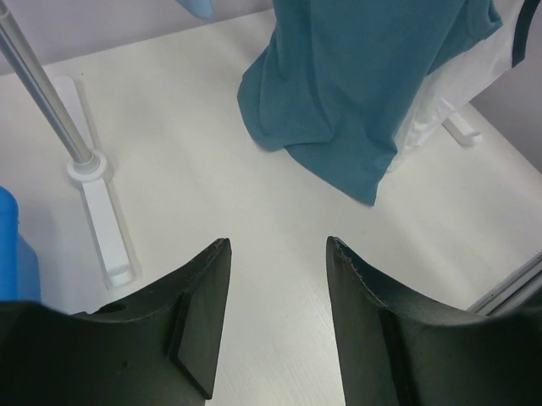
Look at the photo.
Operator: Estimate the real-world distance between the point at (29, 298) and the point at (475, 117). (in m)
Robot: Approximately 0.795 m.
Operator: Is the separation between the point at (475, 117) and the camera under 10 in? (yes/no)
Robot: No.
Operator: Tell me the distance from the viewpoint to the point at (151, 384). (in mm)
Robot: Approximately 65 mm.
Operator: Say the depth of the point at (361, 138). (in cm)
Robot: Approximately 51.6 cm.
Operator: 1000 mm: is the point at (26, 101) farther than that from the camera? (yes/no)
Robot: No.
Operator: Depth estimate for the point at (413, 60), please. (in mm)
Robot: Approximately 364 mm.
